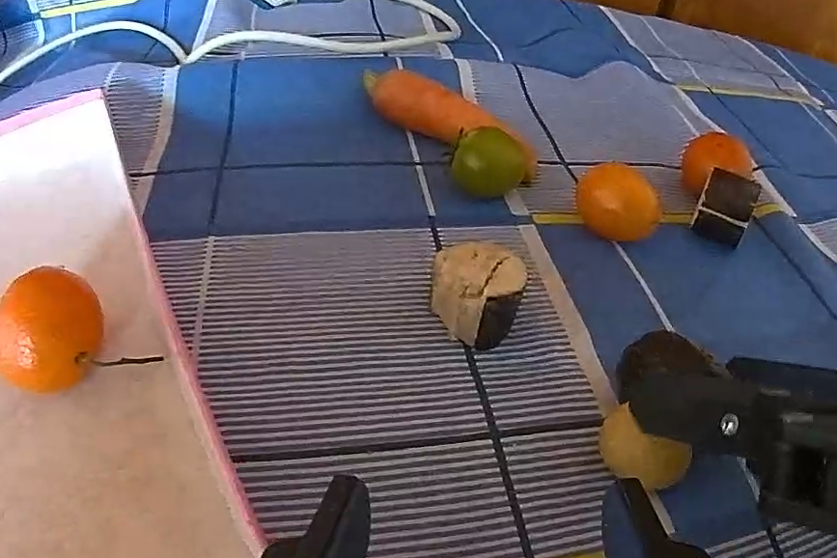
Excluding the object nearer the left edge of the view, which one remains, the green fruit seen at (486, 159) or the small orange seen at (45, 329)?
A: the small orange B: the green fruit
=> B
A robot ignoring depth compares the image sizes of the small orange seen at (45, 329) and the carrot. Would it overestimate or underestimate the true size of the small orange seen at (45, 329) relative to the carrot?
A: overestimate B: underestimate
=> A
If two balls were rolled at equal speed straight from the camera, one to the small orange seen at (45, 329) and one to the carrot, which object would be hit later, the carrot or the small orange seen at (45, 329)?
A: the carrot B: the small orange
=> A
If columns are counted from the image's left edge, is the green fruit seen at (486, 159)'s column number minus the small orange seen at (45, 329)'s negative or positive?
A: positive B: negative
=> A
